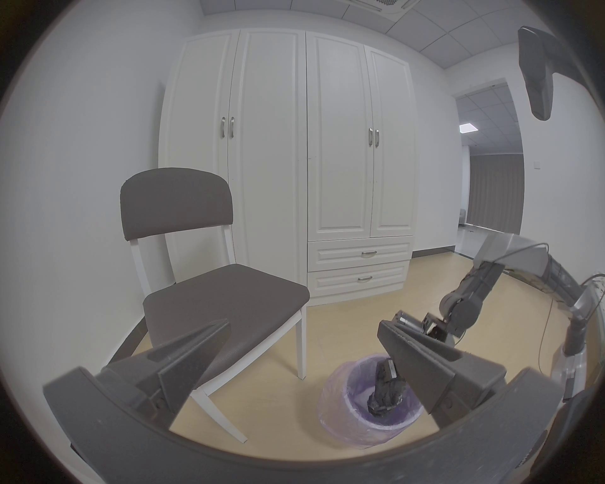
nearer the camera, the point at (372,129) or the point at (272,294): point at (272,294)
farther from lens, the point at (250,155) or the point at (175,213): point at (250,155)
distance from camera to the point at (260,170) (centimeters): 75.7
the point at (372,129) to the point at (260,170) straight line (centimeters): 69.5
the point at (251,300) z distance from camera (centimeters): 38.5
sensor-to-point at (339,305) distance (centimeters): 104.1
